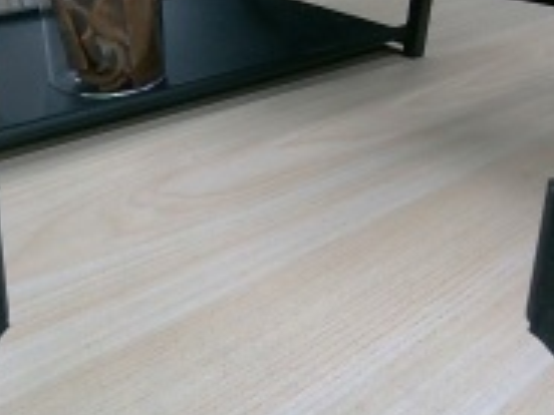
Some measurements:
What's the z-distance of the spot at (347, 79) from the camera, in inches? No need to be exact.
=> 15 inches
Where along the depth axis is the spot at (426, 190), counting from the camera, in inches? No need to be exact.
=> 11 inches
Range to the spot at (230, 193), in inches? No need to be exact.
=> 11 inches
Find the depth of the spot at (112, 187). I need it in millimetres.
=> 268 millimetres
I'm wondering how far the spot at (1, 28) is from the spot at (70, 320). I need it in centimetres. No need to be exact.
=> 31 centimetres
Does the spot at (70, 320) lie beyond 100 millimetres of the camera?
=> yes
